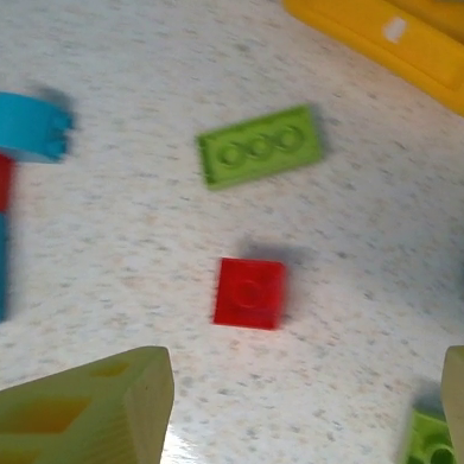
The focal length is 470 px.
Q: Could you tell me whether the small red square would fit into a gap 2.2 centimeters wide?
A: nope
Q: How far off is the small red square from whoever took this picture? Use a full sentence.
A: From where the picture was taken, the small red square is about 22.0 centimeters away.
